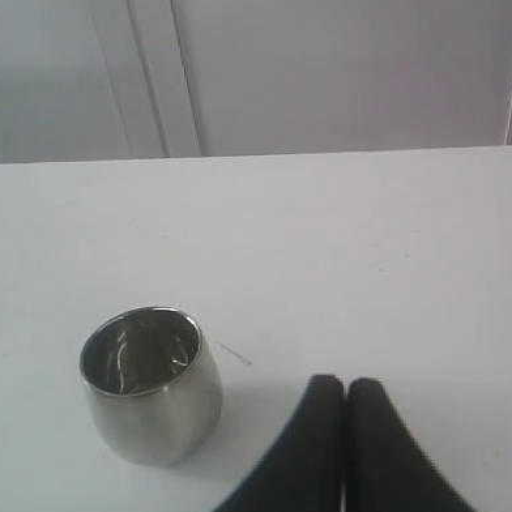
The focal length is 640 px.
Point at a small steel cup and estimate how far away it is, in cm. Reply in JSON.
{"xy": [148, 368], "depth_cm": 40.9}
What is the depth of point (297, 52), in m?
1.059
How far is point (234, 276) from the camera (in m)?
0.545
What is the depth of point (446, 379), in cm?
45.0
